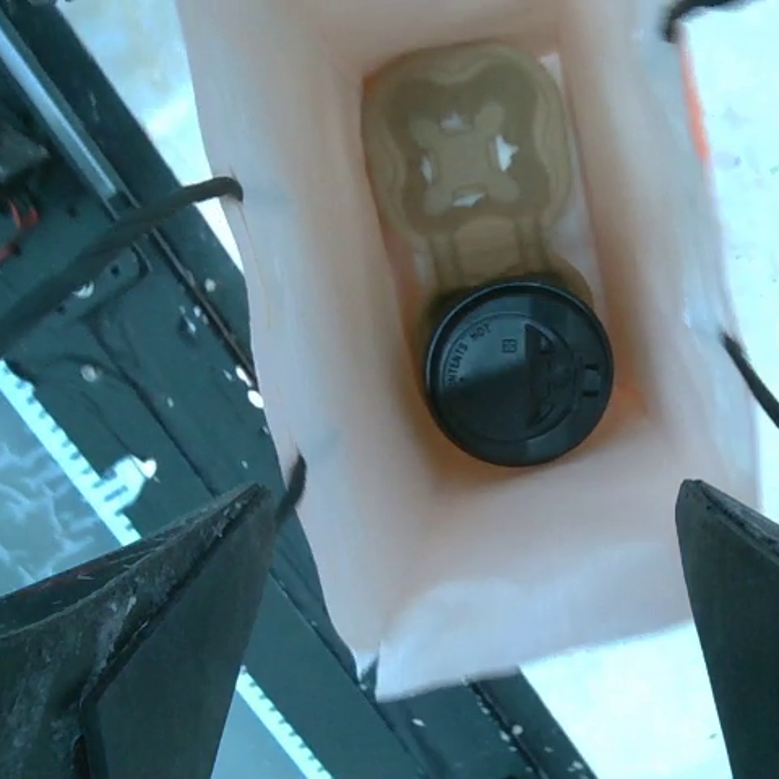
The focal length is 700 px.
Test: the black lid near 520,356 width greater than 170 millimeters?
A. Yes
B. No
B. No
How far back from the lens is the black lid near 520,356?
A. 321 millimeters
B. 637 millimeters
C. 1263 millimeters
A. 321 millimeters
